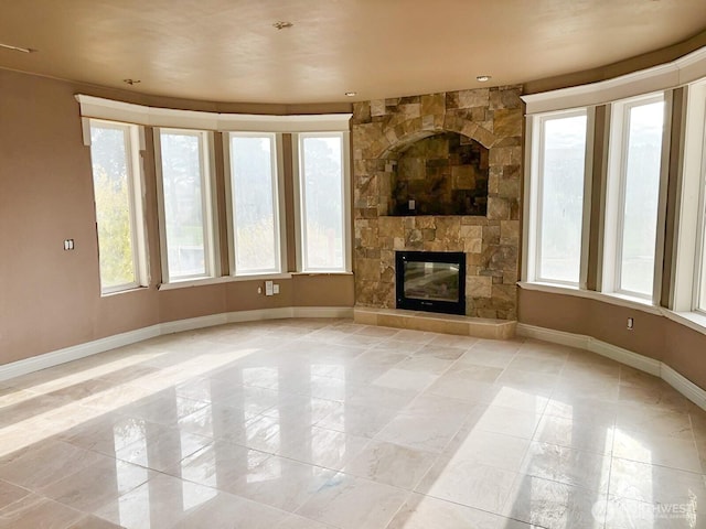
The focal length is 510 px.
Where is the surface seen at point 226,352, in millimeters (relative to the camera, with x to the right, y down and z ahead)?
(-1350, 937, 5426)

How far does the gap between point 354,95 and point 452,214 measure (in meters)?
1.94

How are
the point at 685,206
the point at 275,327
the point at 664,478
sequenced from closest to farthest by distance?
the point at 664,478 → the point at 685,206 → the point at 275,327

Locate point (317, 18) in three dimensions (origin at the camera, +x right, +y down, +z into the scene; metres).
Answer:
(-0.24, -1.64, 3.37)

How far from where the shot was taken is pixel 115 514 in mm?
2623

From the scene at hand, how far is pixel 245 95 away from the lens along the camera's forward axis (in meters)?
5.94

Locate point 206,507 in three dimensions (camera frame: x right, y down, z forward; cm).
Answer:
(-77, 128, 267)

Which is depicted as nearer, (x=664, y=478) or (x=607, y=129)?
(x=664, y=478)

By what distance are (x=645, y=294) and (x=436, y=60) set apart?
9.49 feet

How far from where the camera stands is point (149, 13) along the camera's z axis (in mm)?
3230

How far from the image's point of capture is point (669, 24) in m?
3.64

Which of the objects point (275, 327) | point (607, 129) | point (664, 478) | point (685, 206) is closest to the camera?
point (664, 478)

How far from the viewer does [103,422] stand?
3725 mm

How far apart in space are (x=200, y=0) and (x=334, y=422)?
2.90 metres

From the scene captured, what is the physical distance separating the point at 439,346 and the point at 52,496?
3.81 metres

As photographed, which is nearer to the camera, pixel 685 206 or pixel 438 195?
pixel 685 206

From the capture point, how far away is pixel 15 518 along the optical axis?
8.56 feet

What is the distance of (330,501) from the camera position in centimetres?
271

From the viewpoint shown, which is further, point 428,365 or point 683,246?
point 428,365

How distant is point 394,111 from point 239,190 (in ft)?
7.23

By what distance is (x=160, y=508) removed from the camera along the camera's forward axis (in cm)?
267

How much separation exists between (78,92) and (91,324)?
239 cm

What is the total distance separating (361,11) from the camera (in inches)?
128
